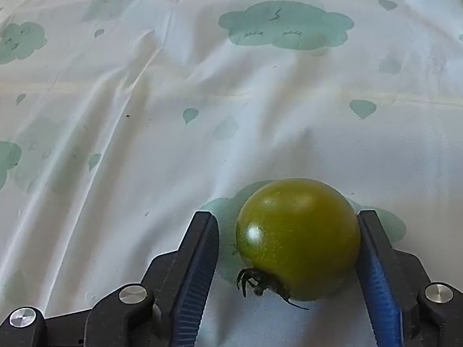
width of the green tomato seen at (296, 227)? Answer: Something like 3.5 cm.
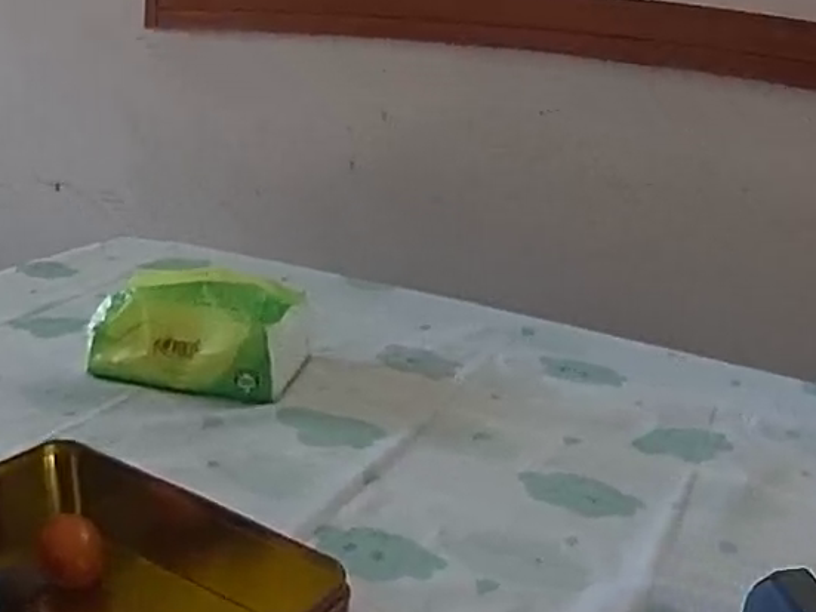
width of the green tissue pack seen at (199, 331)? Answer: Something like 8.4 cm.
